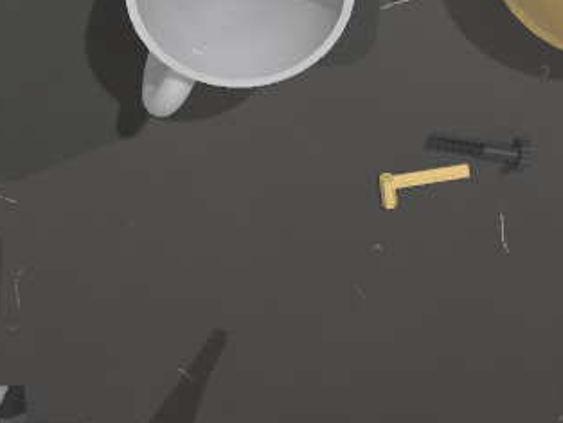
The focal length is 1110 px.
[INFO] the hex key at pixel (418, 179) depth from viewpoint: 19.3 inches
[INFO] camera range to the spot at (294, 281): 21.1 inches
[INFO] viewer distance to the spot at (27, 202): 19.4 inches
[INFO] range the hex key at pixel (418, 179) to the spot at (294, 281): 3.3 inches
[INFO] estimated 3D distance, the spot at (562, 150) to the spot at (312, 24): 6.9 inches
[INFO] the spot at (562, 150) vs the spot at (312, 24) farther: The spot at (562, 150)
